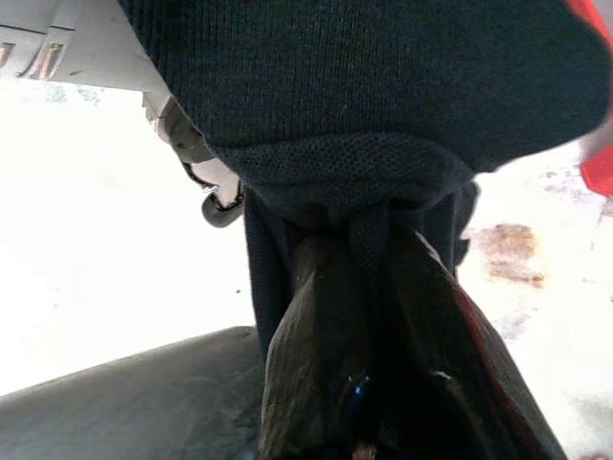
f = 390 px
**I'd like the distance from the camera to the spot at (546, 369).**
58.0 cm

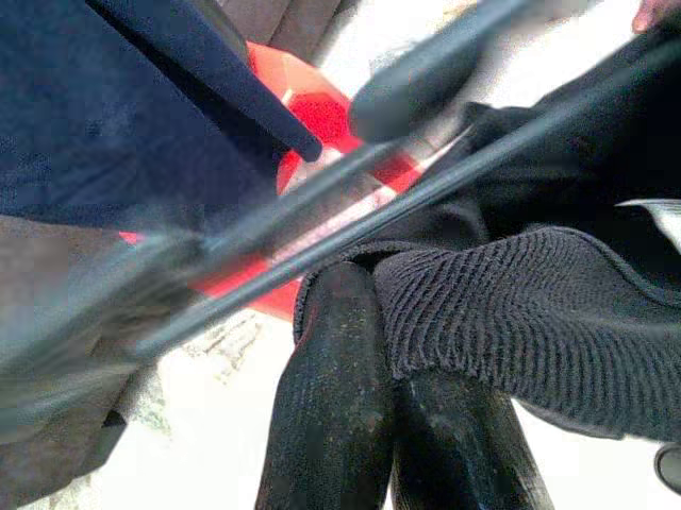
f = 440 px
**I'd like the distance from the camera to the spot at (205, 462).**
82.3 cm

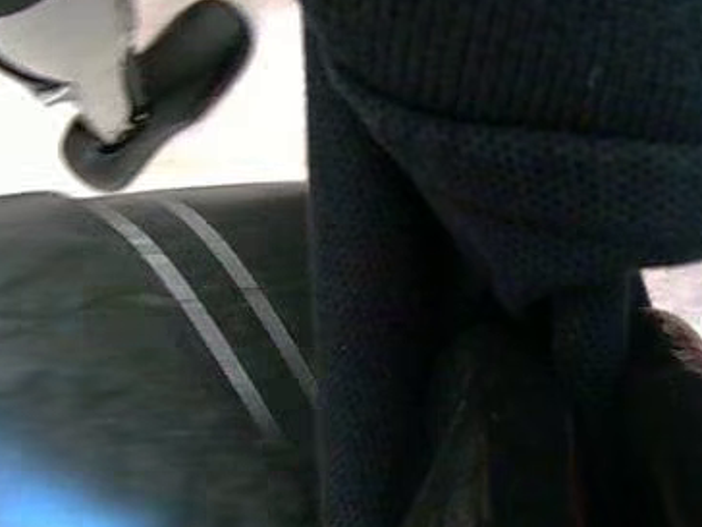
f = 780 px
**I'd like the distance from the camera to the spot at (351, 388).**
8.3 cm

